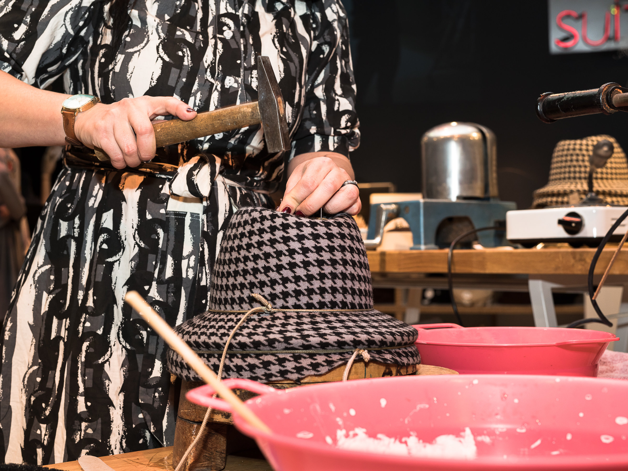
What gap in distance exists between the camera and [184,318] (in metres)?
0.79

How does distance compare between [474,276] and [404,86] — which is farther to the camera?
[404,86]

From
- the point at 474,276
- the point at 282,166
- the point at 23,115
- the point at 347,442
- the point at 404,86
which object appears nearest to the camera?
the point at 347,442

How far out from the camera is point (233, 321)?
1.61 feet

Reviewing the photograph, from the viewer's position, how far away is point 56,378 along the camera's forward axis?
799mm

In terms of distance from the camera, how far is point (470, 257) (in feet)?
5.20

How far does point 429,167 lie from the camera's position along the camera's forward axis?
2115mm

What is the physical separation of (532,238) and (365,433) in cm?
139

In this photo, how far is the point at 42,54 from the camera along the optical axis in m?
0.83

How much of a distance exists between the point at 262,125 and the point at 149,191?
0.73 ft

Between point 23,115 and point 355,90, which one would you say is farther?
point 355,90

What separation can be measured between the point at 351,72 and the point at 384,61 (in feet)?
13.2

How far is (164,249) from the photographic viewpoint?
2.67 ft

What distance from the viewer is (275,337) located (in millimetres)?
460

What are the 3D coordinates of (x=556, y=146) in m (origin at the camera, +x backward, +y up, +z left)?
(-2.07, 0.30, -0.83)

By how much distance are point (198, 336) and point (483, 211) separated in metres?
1.62

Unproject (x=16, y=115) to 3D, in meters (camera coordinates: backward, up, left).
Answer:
(-0.74, 0.15, 0.36)

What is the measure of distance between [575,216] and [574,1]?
3265 mm

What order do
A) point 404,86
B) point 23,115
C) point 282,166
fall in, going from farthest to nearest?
point 404,86 → point 282,166 → point 23,115

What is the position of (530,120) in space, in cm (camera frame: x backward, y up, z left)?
(-433, 82, -155)

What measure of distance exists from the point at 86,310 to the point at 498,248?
3.95ft

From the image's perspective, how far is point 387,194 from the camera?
3.07 meters

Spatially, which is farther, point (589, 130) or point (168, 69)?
point (589, 130)
